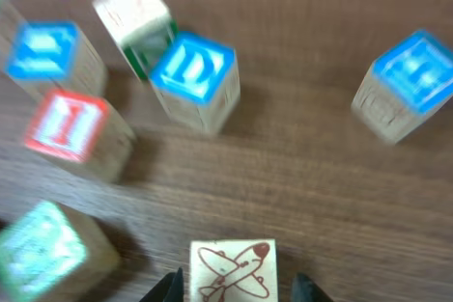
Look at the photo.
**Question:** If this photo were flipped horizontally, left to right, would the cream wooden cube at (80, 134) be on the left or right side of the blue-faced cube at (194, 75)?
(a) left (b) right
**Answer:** (b) right

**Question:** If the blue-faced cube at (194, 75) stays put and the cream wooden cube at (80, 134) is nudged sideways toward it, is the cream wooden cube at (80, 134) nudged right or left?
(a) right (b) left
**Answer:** (a) right

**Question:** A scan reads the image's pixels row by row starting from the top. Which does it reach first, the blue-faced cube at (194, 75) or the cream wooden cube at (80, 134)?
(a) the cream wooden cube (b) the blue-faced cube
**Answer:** (b) the blue-faced cube

